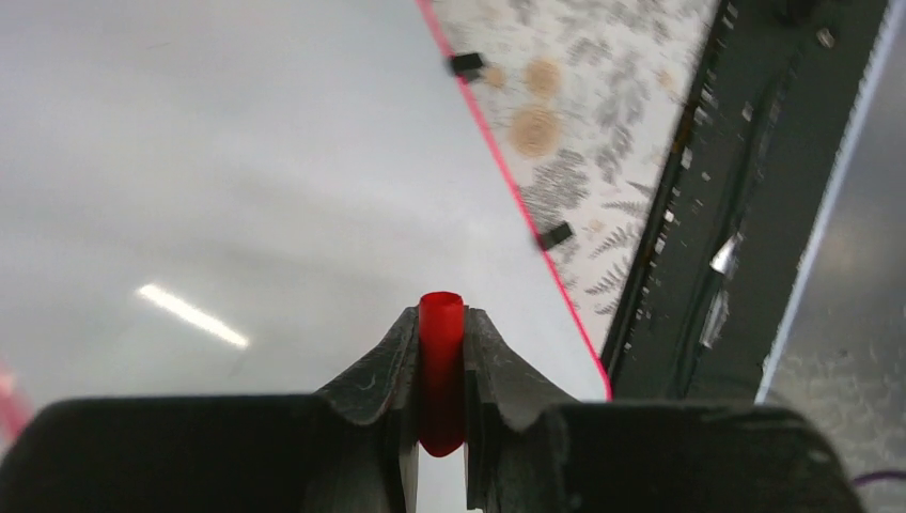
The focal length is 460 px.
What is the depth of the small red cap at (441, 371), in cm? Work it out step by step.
True size ≈ 4.1 cm
Edges: (441, 292), (441, 456)
Apparent size = 456 − 292 = 164 px
Distance from the camera = focal length × true size / apparent size = 460 × 4.1 / 164 = 11.5 cm
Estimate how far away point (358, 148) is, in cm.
27.2
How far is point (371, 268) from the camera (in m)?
0.261
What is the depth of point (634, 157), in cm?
37.5
